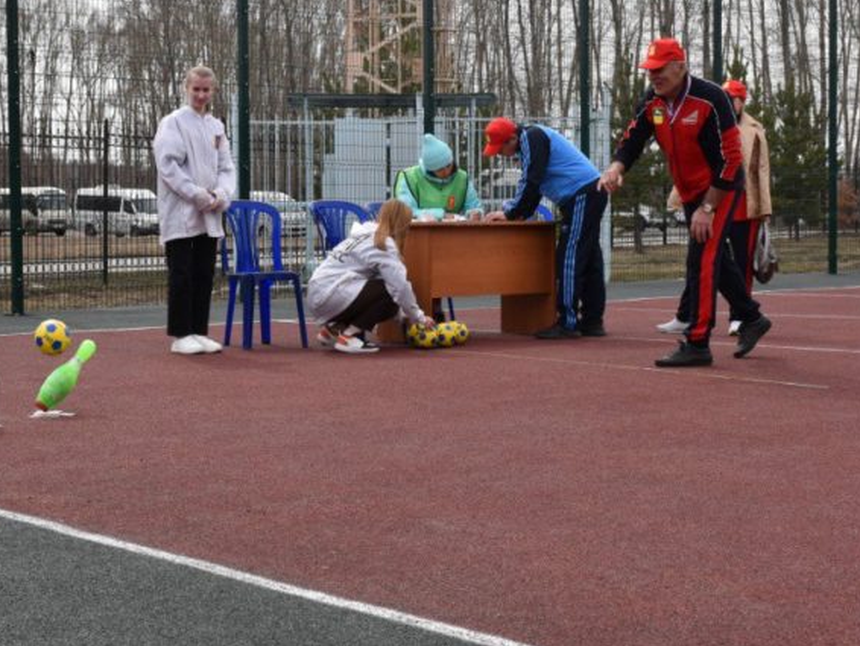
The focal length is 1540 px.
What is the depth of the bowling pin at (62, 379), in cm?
736.7
